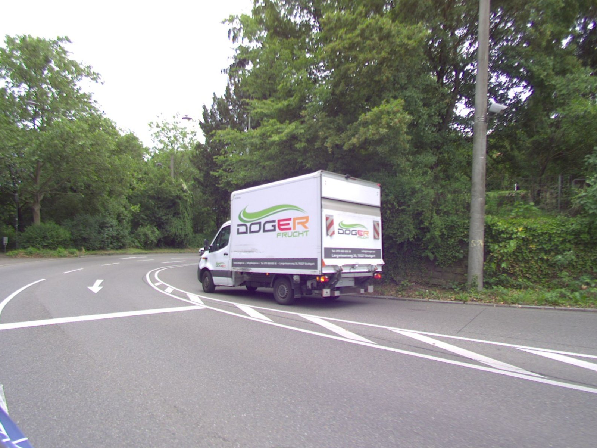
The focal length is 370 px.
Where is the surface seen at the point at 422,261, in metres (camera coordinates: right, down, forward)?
(3.66, 1.07, 11.15)

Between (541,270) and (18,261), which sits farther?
(18,261)

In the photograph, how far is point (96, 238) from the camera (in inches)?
1230

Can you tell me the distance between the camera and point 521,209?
12.1 meters

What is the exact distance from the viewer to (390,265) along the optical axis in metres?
8.67

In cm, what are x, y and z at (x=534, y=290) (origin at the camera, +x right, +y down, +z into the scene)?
(580, 160, 941)

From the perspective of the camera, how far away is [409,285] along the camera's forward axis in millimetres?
10999

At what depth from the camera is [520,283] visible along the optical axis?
31.4 feet

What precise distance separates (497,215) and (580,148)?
3.00 m

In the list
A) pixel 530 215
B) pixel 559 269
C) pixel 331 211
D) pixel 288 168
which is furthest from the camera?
pixel 288 168

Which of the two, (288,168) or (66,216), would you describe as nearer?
(288,168)

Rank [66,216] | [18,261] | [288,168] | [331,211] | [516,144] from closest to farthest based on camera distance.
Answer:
1. [331,211]
2. [288,168]
3. [516,144]
4. [18,261]
5. [66,216]

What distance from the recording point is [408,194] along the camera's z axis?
413 inches

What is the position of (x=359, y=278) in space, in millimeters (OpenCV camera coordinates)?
(1290, 1121, 7915)

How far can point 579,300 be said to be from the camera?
8300 millimetres

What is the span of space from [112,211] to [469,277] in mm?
34847

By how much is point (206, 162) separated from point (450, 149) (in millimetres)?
15175

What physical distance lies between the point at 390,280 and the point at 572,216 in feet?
16.0

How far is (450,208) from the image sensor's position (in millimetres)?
11156

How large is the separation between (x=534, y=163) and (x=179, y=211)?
3775 centimetres

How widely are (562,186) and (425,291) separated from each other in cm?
551

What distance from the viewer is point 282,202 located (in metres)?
9.06

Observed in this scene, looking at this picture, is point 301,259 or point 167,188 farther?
point 167,188
